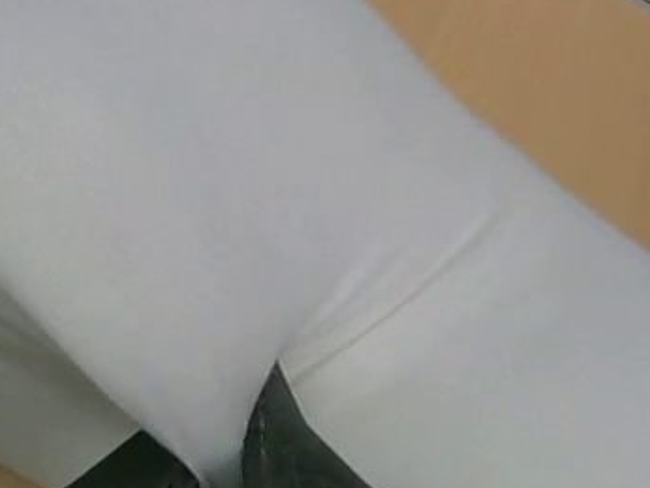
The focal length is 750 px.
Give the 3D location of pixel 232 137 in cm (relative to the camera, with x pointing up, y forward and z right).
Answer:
(2.3, 15.9, -2.0)

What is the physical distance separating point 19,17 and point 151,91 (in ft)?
0.099

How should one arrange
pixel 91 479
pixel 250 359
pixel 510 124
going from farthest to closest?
pixel 510 124 → pixel 250 359 → pixel 91 479

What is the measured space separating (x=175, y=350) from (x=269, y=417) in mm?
28

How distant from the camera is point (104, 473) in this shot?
85 mm

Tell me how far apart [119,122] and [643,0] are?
0.577 meters

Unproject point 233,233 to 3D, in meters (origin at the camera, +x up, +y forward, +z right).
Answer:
(0.002, 0.149, -0.018)

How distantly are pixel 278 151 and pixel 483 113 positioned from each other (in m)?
0.402

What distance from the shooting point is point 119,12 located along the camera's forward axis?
0.159 meters

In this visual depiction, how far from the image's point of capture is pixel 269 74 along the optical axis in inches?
6.76

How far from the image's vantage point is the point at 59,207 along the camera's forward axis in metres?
0.131

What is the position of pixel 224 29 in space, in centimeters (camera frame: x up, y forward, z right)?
(4.9, 17.0, -2.3)

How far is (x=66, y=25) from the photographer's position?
0.497 ft

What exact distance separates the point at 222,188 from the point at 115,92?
0.095ft

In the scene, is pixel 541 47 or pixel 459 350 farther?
pixel 541 47

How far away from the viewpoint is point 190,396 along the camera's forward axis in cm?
11.5

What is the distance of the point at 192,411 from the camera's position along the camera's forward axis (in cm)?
10.9

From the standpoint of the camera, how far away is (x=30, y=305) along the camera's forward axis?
0.121 m

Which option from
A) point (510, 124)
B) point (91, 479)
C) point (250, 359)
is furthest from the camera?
point (510, 124)

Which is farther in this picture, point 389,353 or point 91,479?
point 389,353

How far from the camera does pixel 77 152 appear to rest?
138 millimetres

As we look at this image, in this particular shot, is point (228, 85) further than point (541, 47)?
No

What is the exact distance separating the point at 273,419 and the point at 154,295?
0.125ft
